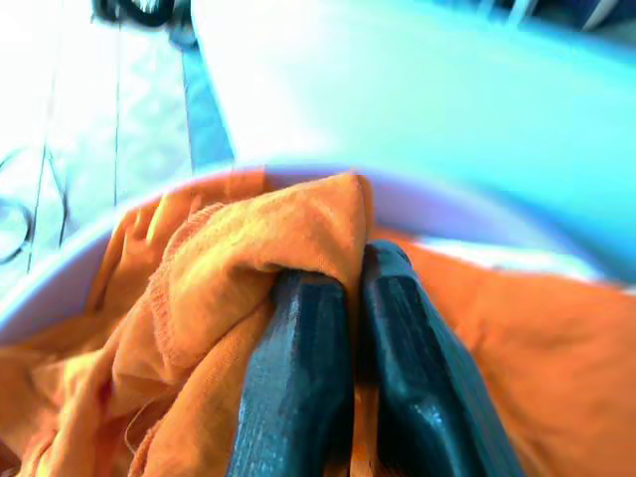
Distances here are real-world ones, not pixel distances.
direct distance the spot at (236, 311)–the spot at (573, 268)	15.4 centimetres
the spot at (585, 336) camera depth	16.0 centimetres
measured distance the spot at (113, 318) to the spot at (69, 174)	92.4 centimetres
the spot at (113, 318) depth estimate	20.0 centimetres
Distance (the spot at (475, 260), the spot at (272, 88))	16.7 centimetres
